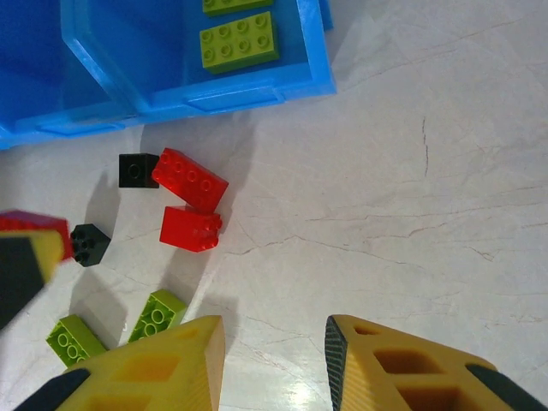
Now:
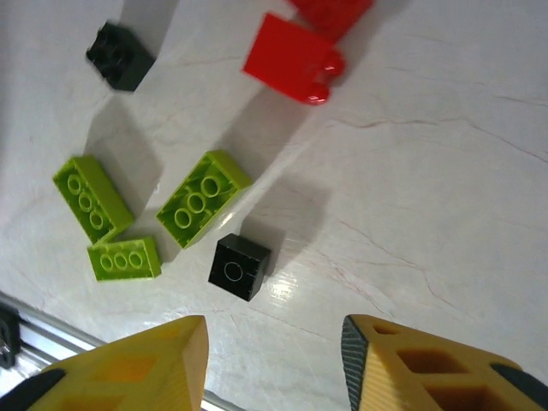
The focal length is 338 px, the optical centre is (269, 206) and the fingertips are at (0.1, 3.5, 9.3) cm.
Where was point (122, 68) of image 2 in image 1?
[89, 252]
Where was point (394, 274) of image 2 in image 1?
[293, 345]
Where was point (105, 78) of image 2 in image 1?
[78, 261]
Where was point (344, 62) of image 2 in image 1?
[221, 219]
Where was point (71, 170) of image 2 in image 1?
[60, 329]
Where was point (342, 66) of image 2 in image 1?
[221, 222]
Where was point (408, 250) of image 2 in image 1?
[294, 325]
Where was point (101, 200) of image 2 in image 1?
[84, 347]
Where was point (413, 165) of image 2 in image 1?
[279, 269]
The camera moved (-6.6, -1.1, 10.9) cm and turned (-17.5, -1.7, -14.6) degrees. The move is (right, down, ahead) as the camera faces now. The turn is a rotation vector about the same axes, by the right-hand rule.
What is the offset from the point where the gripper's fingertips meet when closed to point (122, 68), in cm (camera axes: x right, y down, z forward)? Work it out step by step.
Match in image 1: (89, 252)
Lens distortion: small
Corrected for the turn = (89, 252) rotated by (17.5, 1.7, 14.6) degrees = (105, 103)
Parallax in y = 103 - 68 = 35 px
Pixels from centre = 103 - 206 = -103 px
Depth = (focal length * move down - pixels from centre * move ahead) / parallax = (338 * (-1.1) - (-103) * 10.9) / 35 = (-371.8 - (-1122.7)) / 35 = 750.9 / 35 = 21.5 cm
Right of the camera ~ -9.5 cm
Down from the camera ~ -8.8 cm
Offset = (right, down, depth) - fingertips = (-9.5, -8.8, 21.5) - (0.1, 3.5, 9.3) = (-9.6, -12.3, 12.2) cm
Is that point where the fingertips would close? no
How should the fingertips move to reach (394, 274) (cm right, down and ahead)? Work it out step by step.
Match in image 1: (293, 345)
Lens distortion: small
Corrected for the turn = (293, 345) rotated by (17.5, 1.7, 14.6) degrees = (280, 238)
Parallax in x = 280 - 394 = -114 px
Pixels from centre = 280 - 269 = 11 px
Depth = (focal length * move right - pixels from centre * move ahead) / parallax = (338 * (-6.6) - 11 * 10.9) / (-114) = (-2230.8 - 119.9) / (-114) = -2350.7 / (-114) = 20.6 cm
Right of the camera = (x - centre x) * depth / focal length = (394 - 269) * 20.6 / 338 = 7.6 cm
Down from the camera = (y - centre y) * depth / focal length = (274 - 206) * 20.6 / 338 = 4.1 cm
Offset = (right, down, depth) - fingertips = (7.6, 4.1, 20.6) - (0.1, 3.5, 9.3) = (7.5, 0.6, 11.3) cm
Is that point where the fingertips would close? no
